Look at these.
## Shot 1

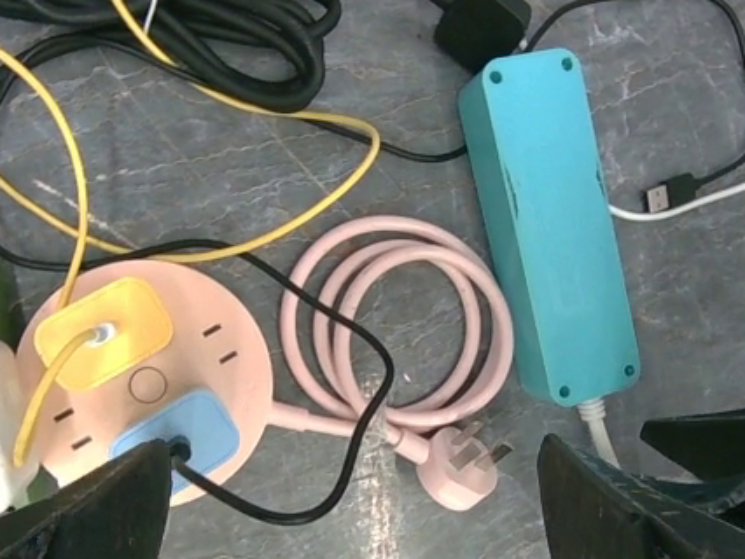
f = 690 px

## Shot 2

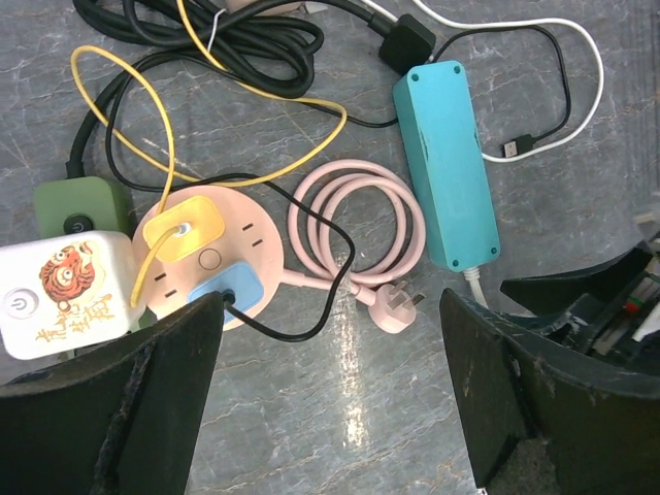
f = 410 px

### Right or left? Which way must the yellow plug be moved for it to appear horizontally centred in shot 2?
right

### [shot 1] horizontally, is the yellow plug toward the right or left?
left

